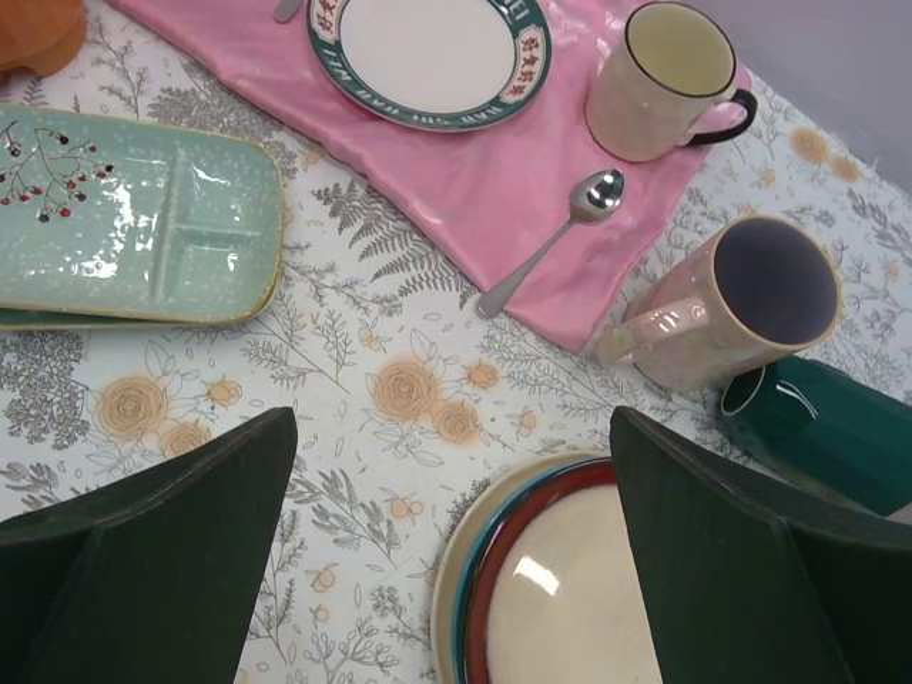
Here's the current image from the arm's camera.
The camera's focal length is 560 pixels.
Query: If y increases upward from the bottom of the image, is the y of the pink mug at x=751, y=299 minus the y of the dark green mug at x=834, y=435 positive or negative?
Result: Positive.
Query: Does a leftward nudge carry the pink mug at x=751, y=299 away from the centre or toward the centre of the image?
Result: Toward the centre.
